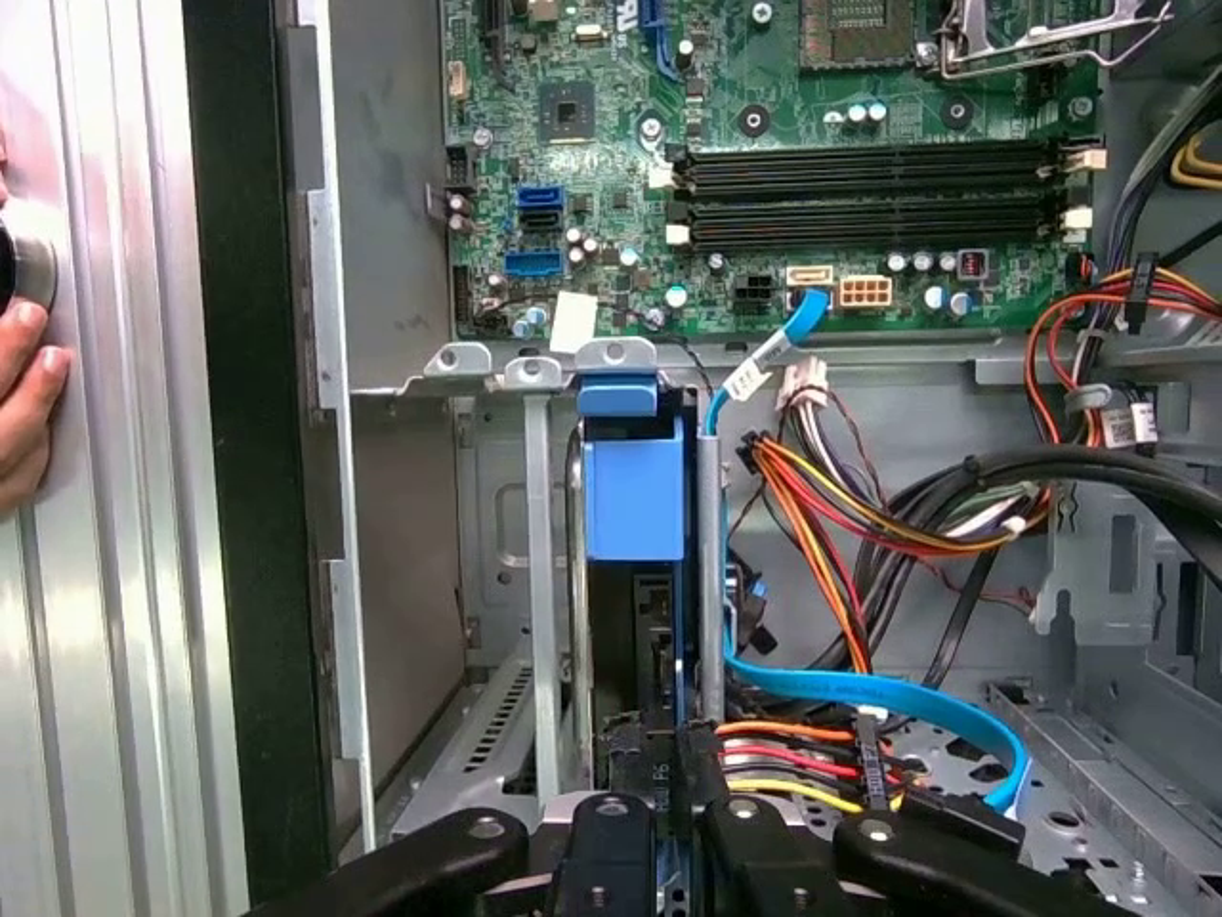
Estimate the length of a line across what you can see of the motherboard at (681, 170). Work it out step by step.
True span ≈ 23.9 cm
Opposite edges: (447, 170), (1091, 170)
Apparent span = 1091 − 447 = 644 px
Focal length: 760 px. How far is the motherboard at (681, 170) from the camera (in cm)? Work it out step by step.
Distance from the camera = focal length × true span / apparent span = 760 × 23.9 / 644 = 28.2 cm
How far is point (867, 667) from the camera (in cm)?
26.3
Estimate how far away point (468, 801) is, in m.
0.210
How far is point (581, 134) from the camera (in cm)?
29.7
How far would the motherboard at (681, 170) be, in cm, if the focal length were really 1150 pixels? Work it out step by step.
Distance from the camera = focal length × true span / apparent span = 1150 × 23.9 / 644 = 42.7 cm
